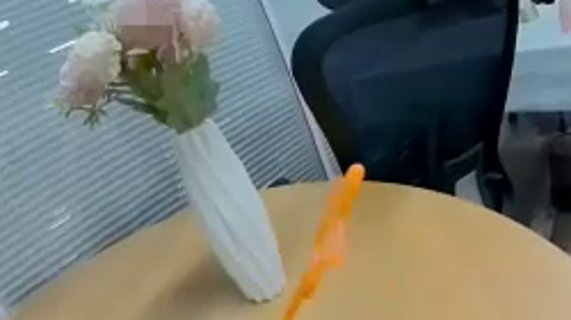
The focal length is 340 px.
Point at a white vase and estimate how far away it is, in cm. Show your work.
Position in the image: (229, 209)
Opposite edges: (203, 226), (261, 198)
Span in pixels = √((261 - 203)² + (226 - 198)²) = 64 px
Actual span ≈ 6.4 cm
Distance from the camera = focal length × actual span / span in pixels = 340 × 6.4 / 64 = 34.0 cm
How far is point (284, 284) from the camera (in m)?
0.397
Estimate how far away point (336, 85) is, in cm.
51.1
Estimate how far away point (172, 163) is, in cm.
92.0
